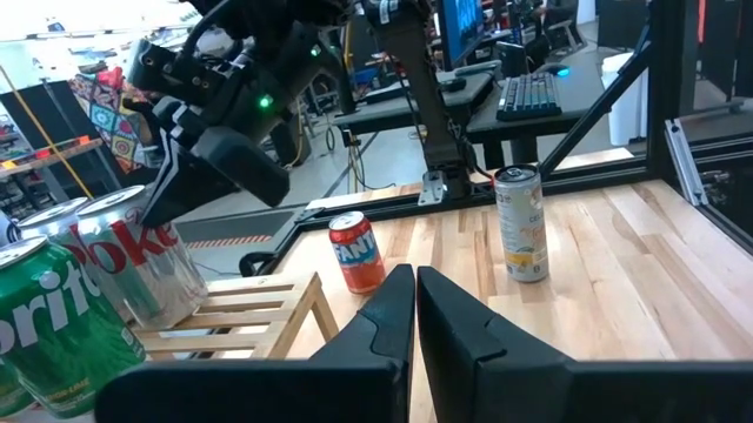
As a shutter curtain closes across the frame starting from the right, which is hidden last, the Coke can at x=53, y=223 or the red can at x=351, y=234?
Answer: the Coke can
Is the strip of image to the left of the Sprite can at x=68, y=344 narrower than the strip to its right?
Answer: yes
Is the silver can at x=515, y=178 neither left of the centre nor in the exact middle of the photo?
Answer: yes
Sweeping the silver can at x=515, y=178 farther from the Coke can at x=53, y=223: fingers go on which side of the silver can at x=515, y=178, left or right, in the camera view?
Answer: left
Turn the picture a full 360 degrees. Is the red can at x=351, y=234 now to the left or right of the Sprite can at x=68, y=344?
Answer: right
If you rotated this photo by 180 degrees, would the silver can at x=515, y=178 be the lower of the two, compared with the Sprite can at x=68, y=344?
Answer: yes
